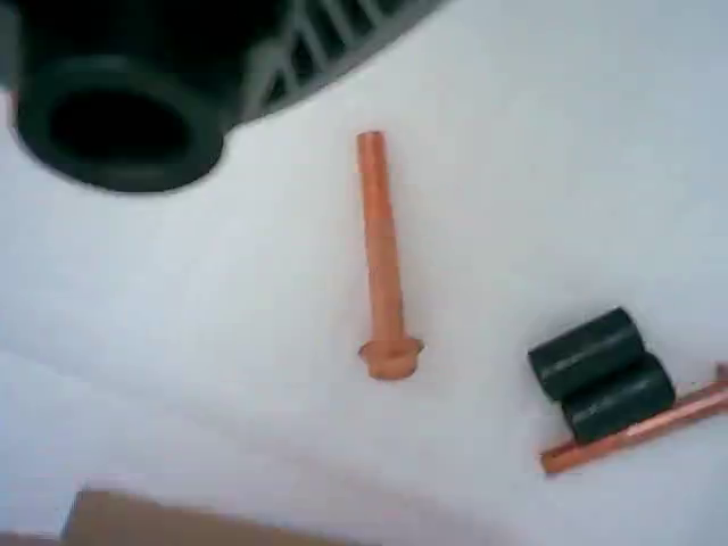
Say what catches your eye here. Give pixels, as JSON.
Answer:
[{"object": "black sleeve", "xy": [114, 120]}]

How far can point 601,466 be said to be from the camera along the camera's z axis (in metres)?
0.313

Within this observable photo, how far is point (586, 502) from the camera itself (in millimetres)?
309
